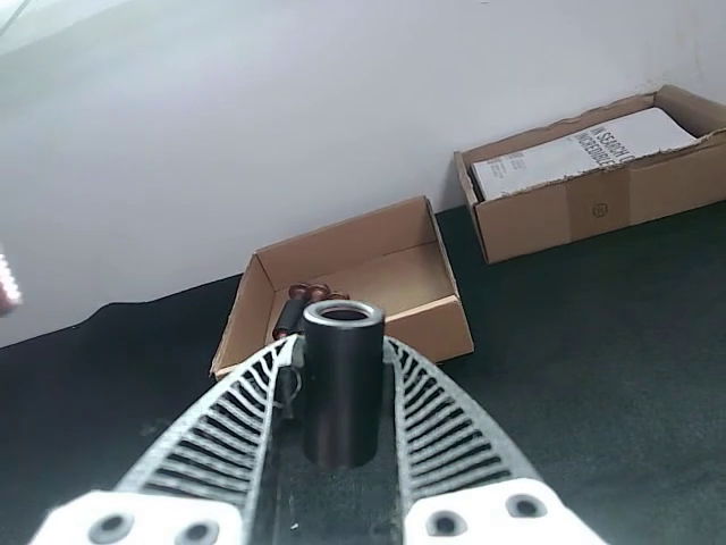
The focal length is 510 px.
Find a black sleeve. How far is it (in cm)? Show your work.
Pixel: (339, 380)
Opposite edges: (304, 384), (382, 385)
Apparent size = sqrt((382 - 304)^2 + (385 - 384)^2) = 78 px
Actual size: about 1.8 cm
Depth = focal length * actual size / apparent size = 510 * 1.8 / 78 = 11.8 cm
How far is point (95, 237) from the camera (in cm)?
49.9
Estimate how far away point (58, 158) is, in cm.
45.8
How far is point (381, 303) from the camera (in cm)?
38.0
